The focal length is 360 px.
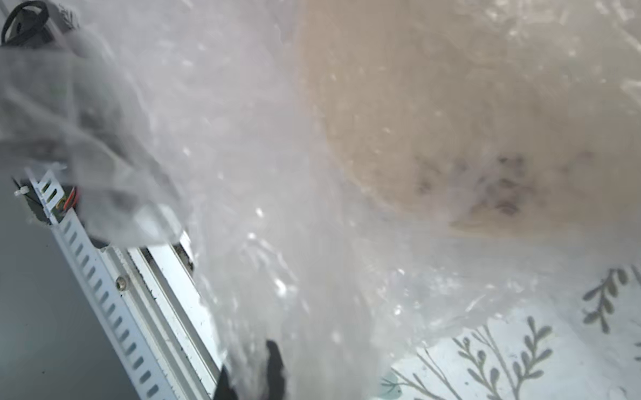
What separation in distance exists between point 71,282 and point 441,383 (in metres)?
0.295

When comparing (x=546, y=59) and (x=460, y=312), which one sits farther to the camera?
(x=460, y=312)

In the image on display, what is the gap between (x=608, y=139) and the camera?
0.148 m

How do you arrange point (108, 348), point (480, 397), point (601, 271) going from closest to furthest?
point (601, 271) → point (480, 397) → point (108, 348)

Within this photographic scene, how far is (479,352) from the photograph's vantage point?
18.5cm

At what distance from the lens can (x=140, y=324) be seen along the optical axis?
0.872 ft

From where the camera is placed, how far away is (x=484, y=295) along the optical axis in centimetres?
17.7

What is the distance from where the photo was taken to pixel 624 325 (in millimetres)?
165

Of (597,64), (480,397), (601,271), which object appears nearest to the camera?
(597,64)

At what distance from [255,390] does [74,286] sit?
29.9 centimetres

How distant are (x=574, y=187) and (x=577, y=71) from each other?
0.040 meters

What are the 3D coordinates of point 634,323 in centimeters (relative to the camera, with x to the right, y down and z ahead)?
(11.3, 4.1, 16.4)

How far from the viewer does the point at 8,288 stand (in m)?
0.345

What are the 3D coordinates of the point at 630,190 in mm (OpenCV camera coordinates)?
(107, -5, 151)

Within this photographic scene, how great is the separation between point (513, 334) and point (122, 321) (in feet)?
0.847

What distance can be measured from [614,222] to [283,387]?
0.140 metres

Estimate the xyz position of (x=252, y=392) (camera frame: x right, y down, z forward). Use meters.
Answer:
(-0.015, 0.037, 0.078)

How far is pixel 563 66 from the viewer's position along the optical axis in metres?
0.144

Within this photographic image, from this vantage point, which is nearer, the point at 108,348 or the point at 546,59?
the point at 546,59

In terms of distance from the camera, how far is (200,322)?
247mm

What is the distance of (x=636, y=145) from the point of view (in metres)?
0.145

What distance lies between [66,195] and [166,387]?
168mm

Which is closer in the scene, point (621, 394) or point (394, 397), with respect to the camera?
point (621, 394)
